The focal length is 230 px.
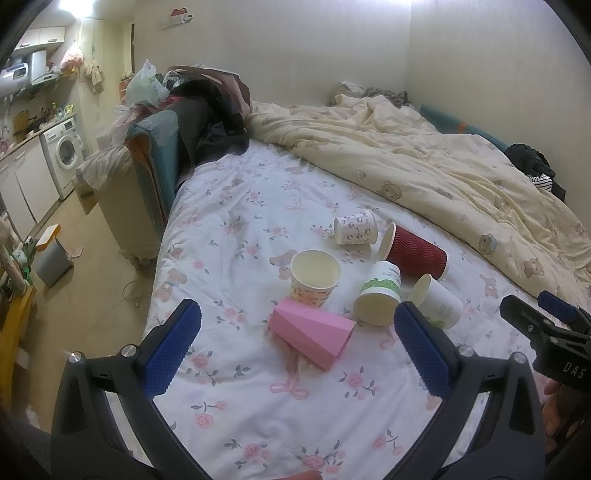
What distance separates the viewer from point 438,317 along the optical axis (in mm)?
270

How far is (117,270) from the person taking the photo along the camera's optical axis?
0.866m

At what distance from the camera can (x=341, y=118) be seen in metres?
1.077

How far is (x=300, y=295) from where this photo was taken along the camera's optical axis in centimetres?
28.9

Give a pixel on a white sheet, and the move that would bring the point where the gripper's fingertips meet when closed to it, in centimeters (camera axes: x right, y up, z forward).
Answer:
[240, 236], offset (-10.6, 3.5, 28.9)

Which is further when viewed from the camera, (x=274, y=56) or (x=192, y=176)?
(x=274, y=56)

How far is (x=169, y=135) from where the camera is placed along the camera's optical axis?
1.448 feet

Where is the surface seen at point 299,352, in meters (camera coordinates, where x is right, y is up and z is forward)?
(0.004, -0.147, 0.265)

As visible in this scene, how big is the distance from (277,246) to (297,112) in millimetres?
1035

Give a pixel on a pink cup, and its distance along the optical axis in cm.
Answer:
(311, 332), 23.7 cm

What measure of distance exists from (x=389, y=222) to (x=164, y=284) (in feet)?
1.537

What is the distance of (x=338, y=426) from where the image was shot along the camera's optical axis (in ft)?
0.611

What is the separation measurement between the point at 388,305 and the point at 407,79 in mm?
1829

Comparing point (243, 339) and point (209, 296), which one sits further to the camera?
point (209, 296)

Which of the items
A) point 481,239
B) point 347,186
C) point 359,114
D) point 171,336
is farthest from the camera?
point 359,114

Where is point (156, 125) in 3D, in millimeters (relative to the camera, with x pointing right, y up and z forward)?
(-301, 238, 375)

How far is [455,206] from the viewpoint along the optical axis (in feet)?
1.469

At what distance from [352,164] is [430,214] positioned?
0.833ft

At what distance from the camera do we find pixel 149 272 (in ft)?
2.886
